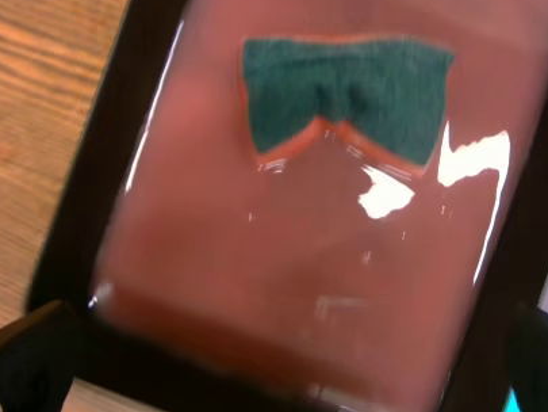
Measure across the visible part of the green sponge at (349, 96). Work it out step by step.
True size ~ 8.1 cm
Edge pixels: (247, 88), (444, 104)
Size in pixels = sqrt((444 - 247)**2 + (104 - 88)**2) = 198 px
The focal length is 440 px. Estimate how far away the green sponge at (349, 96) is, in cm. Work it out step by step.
Distance = focal length * true size / size in pixels = 440 * 8.1 / 198 = 18.0 cm
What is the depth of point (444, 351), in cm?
19.6
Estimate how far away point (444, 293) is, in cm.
19.7
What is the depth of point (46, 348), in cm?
8.4
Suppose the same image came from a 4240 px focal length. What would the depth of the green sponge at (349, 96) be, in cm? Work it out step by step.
Distance = focal length * true size / size in pixels = 4240 * 8.1 / 198 = 173.5 cm
